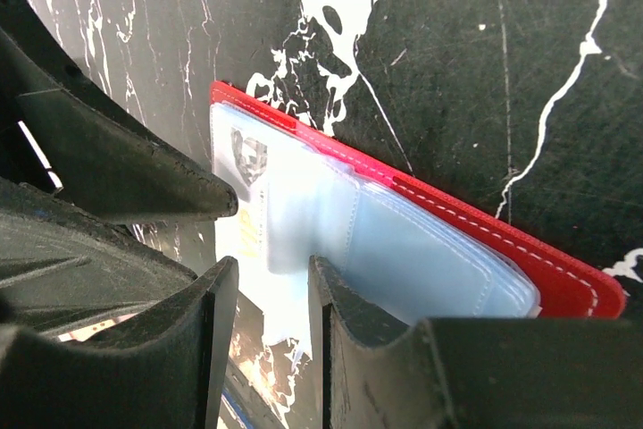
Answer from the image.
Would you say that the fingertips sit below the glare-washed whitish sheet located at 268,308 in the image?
no
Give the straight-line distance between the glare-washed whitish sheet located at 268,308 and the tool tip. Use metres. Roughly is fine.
0.04 m
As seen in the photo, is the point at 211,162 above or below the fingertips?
above
